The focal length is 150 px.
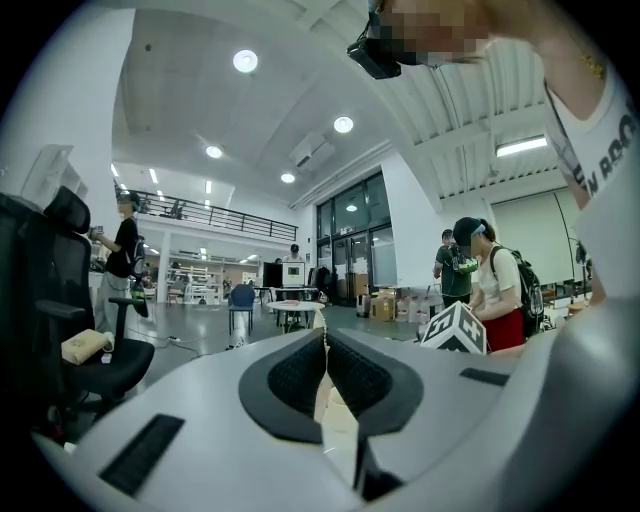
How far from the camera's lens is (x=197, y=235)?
4245 millimetres

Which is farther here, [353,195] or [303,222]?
[303,222]

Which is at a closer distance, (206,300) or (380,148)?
(380,148)

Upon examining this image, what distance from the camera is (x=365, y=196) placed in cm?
476.7

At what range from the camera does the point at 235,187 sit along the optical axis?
5681mm

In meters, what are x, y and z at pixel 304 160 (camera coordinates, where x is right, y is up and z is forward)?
(-0.540, 2.922, 4.253)

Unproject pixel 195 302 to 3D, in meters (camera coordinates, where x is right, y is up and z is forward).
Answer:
(-4.305, -1.671, 4.114)

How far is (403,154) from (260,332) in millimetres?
3330

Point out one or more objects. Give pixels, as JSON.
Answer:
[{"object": "cream toothbrush", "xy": [327, 400]}]

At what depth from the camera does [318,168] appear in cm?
552.2

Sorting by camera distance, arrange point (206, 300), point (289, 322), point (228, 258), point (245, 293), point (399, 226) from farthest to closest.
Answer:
1. point (228, 258)
2. point (206, 300)
3. point (399, 226)
4. point (289, 322)
5. point (245, 293)

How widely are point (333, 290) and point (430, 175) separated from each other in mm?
4345

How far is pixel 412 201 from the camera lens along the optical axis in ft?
10.896

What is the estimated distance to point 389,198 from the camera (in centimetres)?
379.5

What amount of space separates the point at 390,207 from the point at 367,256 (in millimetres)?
1589

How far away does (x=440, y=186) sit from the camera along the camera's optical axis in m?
2.355

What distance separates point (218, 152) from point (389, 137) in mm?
4979

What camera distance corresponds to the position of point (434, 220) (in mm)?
2920
